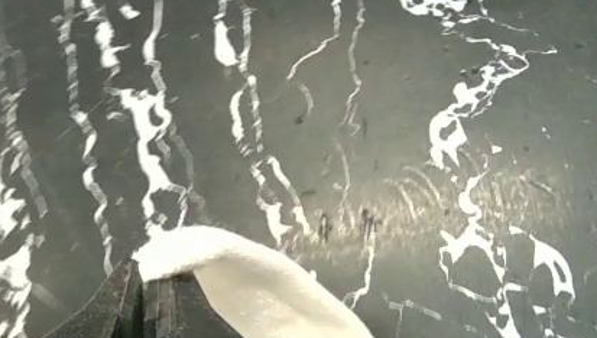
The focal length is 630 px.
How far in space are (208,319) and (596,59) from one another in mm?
273

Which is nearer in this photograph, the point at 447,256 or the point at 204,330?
the point at 204,330

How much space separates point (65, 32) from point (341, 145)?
0.590 feet

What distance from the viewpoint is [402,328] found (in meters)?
0.30

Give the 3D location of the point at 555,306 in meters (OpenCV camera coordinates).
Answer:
(0.111, 0.062, 0.298)

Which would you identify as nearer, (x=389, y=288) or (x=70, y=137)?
(x=389, y=288)

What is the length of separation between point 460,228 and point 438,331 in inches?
1.92

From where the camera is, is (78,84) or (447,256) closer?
(447,256)

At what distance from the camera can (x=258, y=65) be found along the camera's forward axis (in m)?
0.34

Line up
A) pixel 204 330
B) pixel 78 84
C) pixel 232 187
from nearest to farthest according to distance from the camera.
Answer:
pixel 204 330 → pixel 232 187 → pixel 78 84

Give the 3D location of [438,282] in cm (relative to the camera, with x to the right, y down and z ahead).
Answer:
(6.4, 5.3, 30.6)

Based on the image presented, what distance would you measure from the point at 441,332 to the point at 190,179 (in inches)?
5.73

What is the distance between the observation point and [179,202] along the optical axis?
33.3 centimetres

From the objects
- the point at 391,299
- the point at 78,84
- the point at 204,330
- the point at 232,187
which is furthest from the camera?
the point at 78,84

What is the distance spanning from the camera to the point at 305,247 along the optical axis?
0.32 m

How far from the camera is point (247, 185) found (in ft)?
1.08

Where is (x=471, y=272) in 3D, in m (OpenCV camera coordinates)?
(0.078, 0.048, 0.305)

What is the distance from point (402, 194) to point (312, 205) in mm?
43

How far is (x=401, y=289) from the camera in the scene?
0.31m

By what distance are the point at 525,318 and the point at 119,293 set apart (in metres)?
0.23

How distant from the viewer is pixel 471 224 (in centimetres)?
30.9

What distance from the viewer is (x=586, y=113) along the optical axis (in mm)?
313

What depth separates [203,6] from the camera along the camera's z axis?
35.3 centimetres
